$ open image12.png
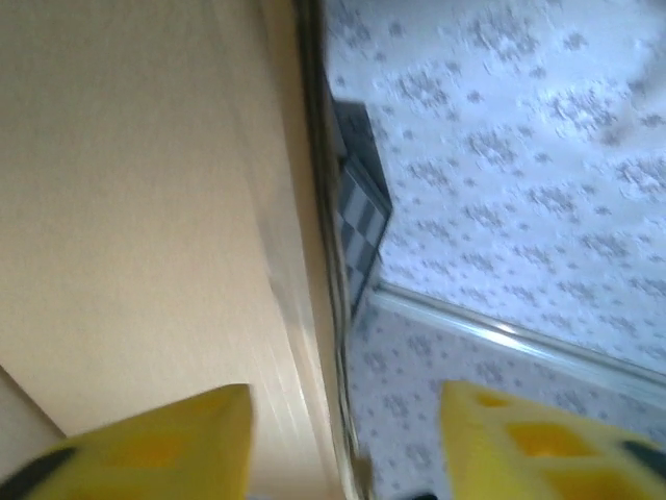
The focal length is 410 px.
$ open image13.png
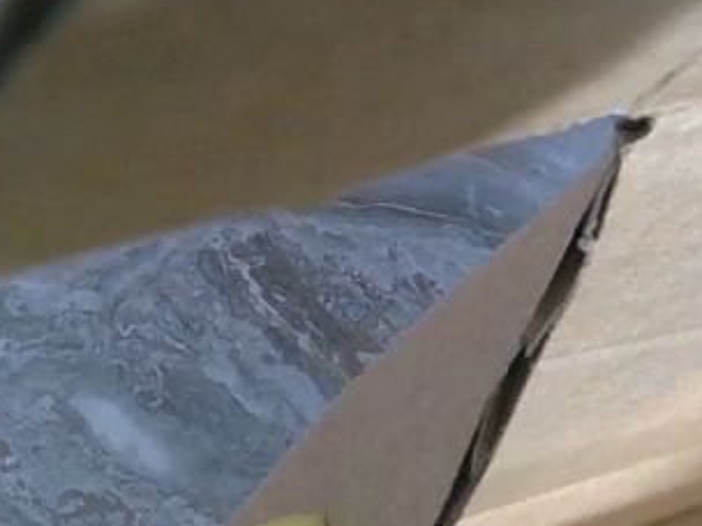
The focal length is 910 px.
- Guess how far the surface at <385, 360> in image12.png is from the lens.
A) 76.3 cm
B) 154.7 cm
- A) 76.3 cm
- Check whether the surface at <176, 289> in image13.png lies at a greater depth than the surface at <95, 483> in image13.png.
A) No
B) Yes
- B) Yes
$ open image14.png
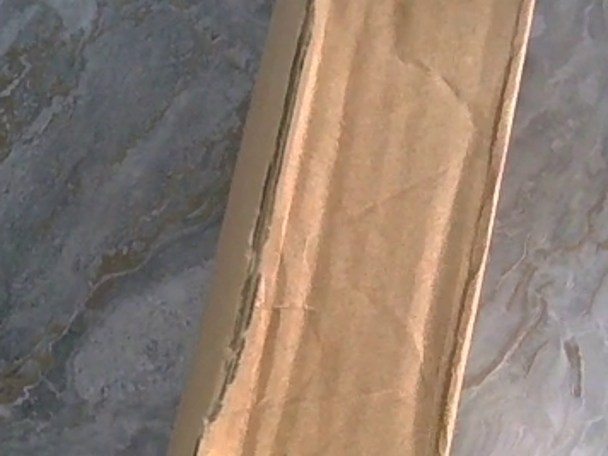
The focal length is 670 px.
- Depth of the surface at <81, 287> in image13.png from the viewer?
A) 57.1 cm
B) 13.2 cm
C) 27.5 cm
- C) 27.5 cm
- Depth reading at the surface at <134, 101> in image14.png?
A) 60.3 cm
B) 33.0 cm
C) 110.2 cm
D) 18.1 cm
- B) 33.0 cm
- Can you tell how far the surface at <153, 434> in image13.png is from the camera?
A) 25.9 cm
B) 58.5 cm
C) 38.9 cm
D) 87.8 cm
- A) 25.9 cm
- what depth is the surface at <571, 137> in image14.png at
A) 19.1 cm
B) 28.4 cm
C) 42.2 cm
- B) 28.4 cm
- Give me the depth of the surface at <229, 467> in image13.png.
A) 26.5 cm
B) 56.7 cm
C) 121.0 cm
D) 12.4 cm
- A) 26.5 cm
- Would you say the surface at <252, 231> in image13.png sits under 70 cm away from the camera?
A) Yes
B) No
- A) Yes
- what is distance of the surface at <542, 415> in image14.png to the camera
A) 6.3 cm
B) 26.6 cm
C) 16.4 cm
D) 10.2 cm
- B) 26.6 cm
